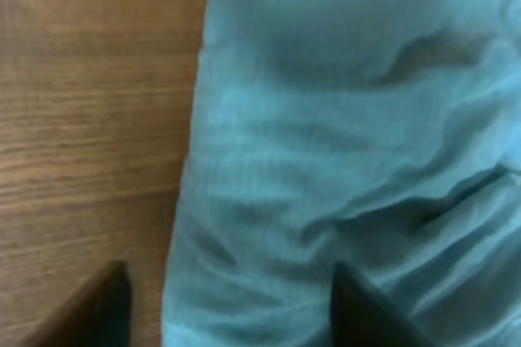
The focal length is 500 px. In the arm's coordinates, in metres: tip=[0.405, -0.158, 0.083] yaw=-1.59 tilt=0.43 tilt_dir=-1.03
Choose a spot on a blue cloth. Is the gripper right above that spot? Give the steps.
Blue cloth: at (436, 72)
Going straight down, the gripper lands at: (136, 146)
Gap right in the picture ≈ 0.091 m
Gap up in the picture ≈ 0.030 m
Picture right, in the arm's axes = (cos(yaw), sin(yaw)) = (cos(-1.59), sin(-1.59)) = (-0.019, -1.000)
Picture up, in the arm's axes = (-sin(yaw), cos(yaw)) = (1.000, -0.019)
Move = gap right · picture right + gap up · picture up = 0.091 · (-0.019, -1.000) + 0.030 · (1.000, -0.019) = (0.028, -0.092) m
Goal = tip + move = (0.405, -0.158) + (0.028, -0.092) = (0.433, -0.250) m
Length of the move = √(0.028² + (-0.092)²) = 0.096 m
Lined up (within 0.02 m)? 0.096 ≥ 0.02, so no
